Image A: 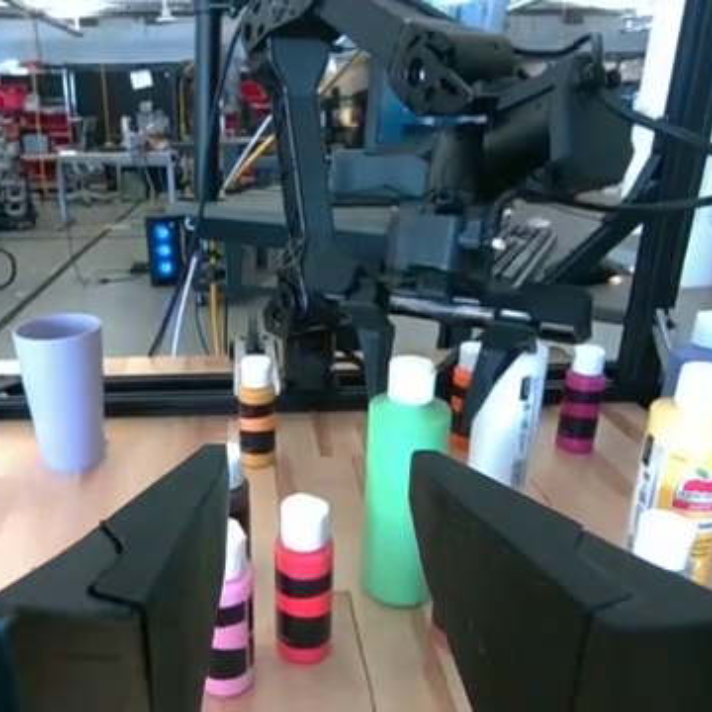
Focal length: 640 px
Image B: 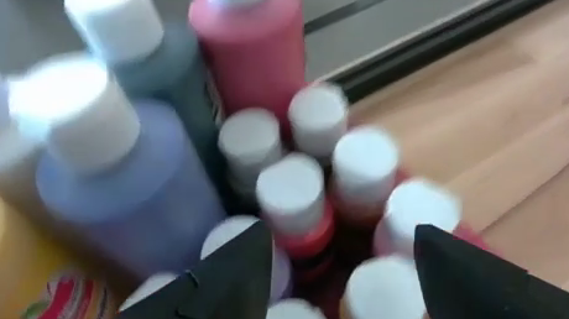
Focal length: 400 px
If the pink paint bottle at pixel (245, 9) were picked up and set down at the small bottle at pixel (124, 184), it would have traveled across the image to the left.
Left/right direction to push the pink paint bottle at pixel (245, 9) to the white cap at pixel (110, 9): left.
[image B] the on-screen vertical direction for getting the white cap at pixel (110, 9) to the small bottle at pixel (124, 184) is down
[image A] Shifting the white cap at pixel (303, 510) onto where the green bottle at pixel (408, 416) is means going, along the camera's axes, 6 cm to the right, 5 cm up and 3 cm forward.
